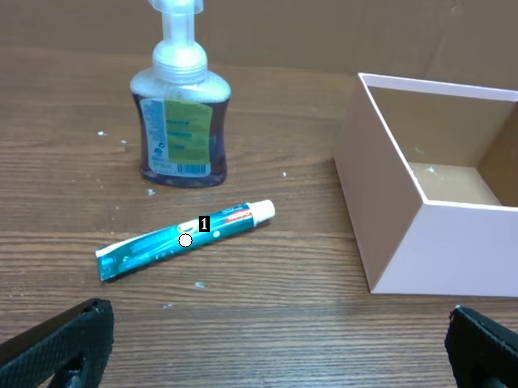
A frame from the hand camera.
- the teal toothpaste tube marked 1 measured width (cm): 2.2
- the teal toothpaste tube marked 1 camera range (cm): 27.8
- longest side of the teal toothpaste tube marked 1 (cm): 14.6
